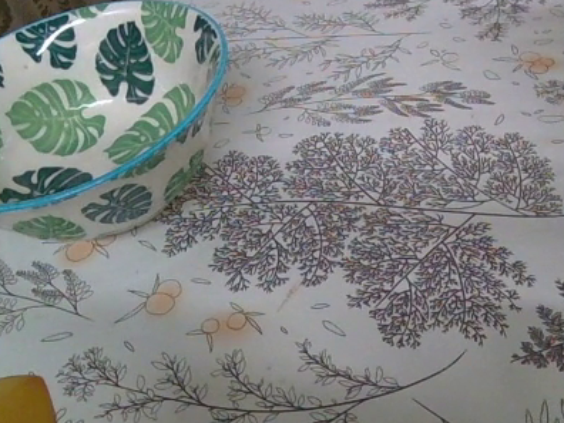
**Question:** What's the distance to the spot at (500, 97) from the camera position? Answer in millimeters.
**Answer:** 237 mm

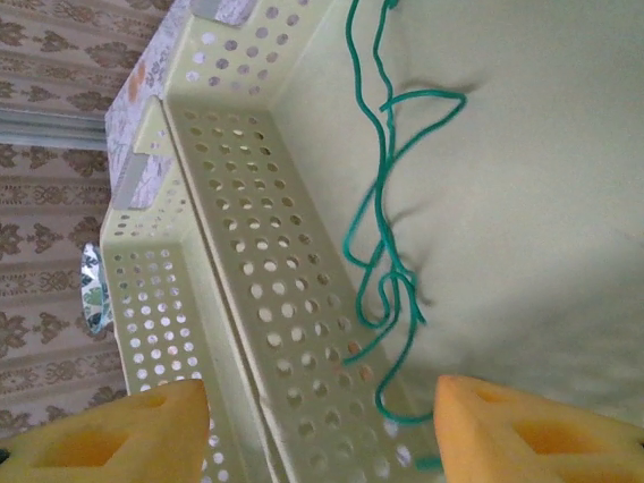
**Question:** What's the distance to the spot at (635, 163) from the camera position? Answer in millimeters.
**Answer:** 160 mm

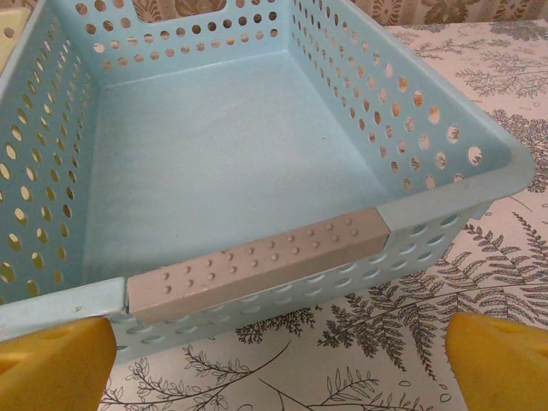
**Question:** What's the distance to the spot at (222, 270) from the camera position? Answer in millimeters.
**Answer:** 102 mm

